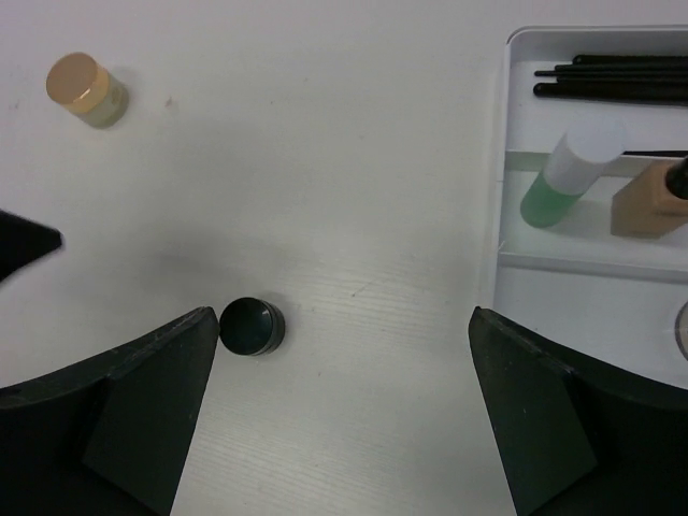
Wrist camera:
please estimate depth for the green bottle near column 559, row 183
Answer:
roughly 9.9in
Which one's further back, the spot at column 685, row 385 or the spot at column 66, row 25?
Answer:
the spot at column 66, row 25
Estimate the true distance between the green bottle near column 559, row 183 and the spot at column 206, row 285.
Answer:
roughly 11.2in
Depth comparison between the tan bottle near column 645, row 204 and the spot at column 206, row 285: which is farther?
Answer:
the spot at column 206, row 285
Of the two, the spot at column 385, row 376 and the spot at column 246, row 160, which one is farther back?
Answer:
the spot at column 246, row 160
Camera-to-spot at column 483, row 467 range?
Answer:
roughly 11.8in
